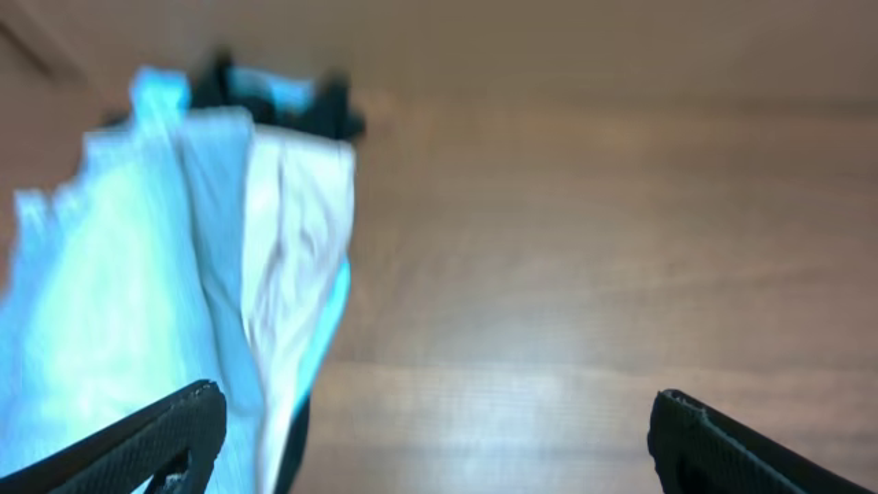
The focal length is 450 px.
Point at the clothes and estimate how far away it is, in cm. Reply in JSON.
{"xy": [165, 275], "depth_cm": 39.6}
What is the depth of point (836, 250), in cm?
52.8
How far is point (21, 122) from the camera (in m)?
0.563
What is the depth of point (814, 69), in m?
0.565
